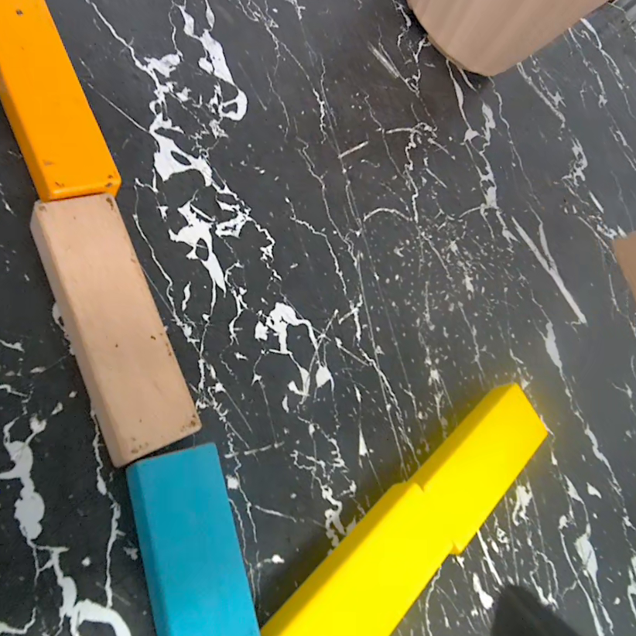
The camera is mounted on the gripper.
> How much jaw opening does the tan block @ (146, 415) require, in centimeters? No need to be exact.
roughly 3 cm
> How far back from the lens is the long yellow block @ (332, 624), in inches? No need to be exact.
roughly 7 in
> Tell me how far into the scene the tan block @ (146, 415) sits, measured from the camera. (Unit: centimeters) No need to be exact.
roughly 17 cm
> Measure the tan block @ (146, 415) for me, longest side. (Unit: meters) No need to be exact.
roughly 0.09 m
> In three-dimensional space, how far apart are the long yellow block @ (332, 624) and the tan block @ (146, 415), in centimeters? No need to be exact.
roughly 9 cm
